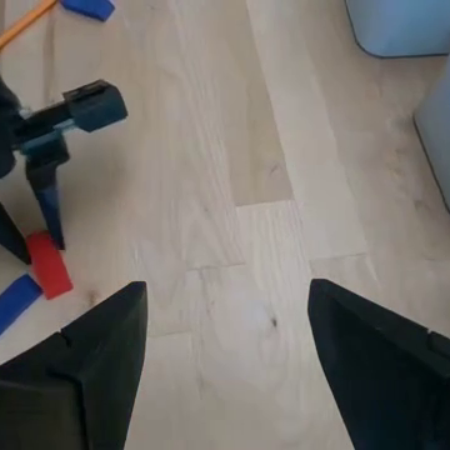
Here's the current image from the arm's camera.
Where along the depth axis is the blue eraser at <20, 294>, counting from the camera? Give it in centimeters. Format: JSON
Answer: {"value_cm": 29}
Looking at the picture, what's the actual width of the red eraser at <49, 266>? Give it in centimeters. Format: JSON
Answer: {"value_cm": 2}
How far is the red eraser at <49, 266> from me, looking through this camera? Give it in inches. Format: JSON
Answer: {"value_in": 12}
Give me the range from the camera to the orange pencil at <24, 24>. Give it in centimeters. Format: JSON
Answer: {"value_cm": 38}
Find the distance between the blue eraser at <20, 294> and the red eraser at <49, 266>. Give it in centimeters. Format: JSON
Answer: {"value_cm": 3}
